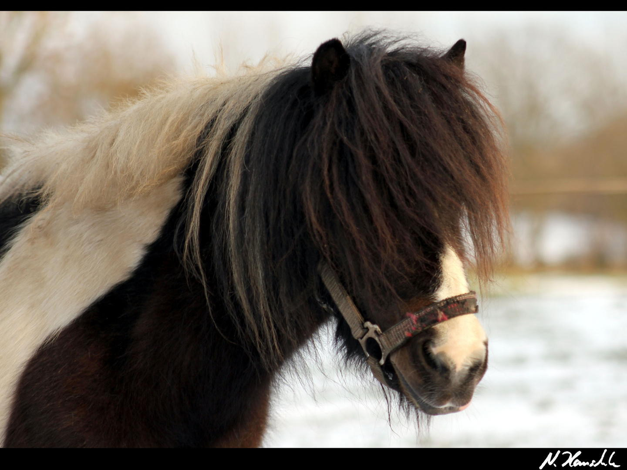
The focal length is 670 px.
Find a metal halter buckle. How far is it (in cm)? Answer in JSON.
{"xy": [374, 336], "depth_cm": 76.3}
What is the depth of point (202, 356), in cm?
80.6
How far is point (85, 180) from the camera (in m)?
0.830
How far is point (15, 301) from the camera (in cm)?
81.5
